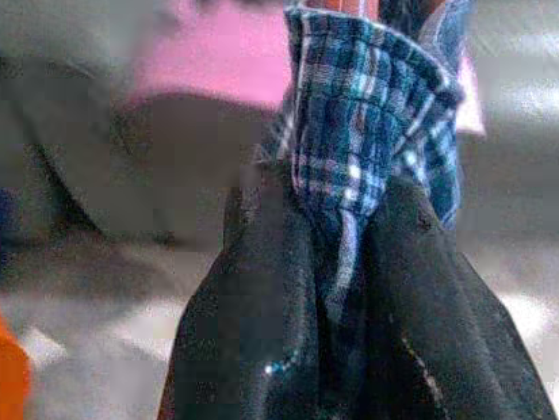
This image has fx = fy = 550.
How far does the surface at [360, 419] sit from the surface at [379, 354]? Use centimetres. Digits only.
1.1
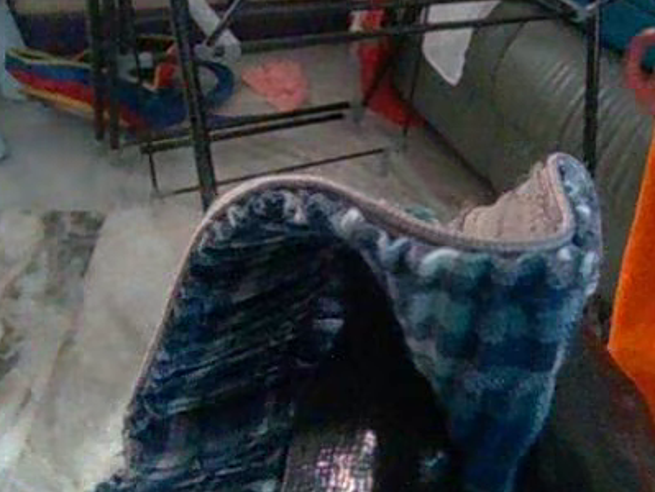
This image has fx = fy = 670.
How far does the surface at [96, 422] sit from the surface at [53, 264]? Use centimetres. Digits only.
30.8
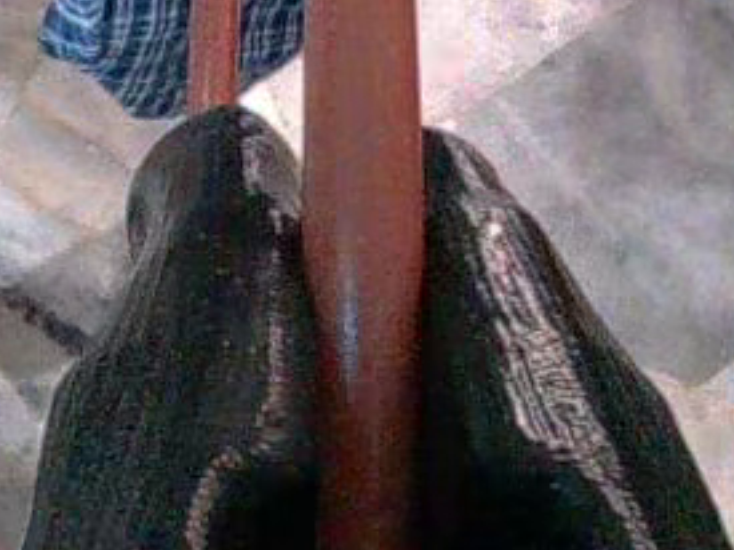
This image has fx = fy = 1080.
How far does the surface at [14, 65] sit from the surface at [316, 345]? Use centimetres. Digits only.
91.5
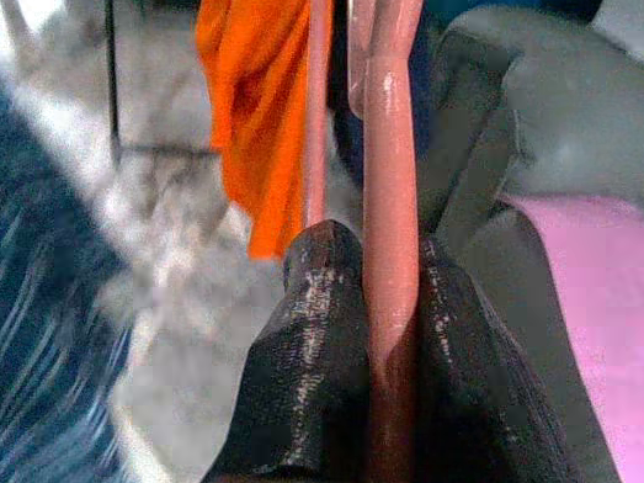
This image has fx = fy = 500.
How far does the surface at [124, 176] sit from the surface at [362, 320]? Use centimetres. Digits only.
116.6
